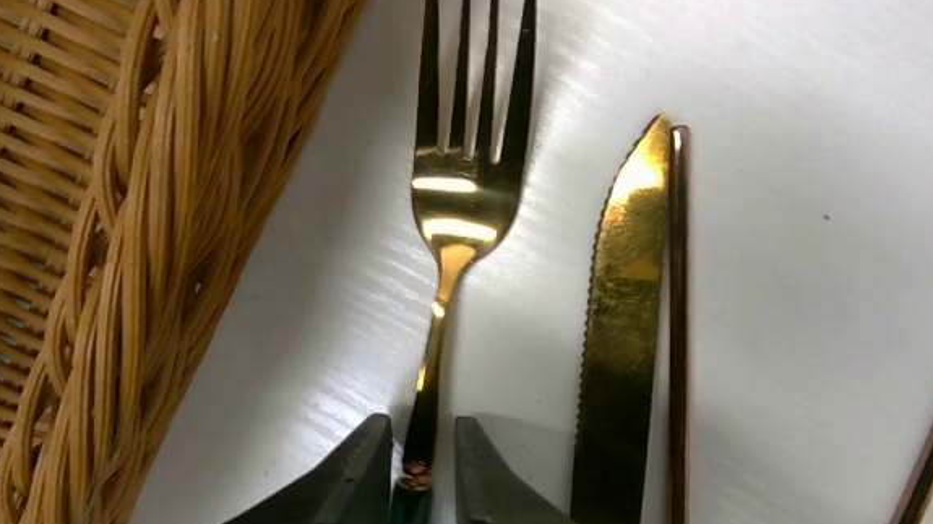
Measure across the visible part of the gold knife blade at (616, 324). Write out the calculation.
Real size ~ 1.5 cm
Endpoints: (585, 321), (658, 328)
Size in pixels = sqrt((658 - 585)**2 + (328 - 321)**2) = 73 px
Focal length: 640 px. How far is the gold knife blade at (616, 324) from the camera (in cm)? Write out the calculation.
Distance = focal length * real size / size in pixels = 640 * 1.5 / 73 = 13.2 cm
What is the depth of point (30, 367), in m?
0.165
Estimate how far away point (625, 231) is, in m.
0.133
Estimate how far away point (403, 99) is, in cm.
13.7
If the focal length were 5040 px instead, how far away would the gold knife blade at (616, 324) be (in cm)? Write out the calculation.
Distance = focal length * real size / size in pixels = 5040 * 1.5 / 73 = 103.6 cm
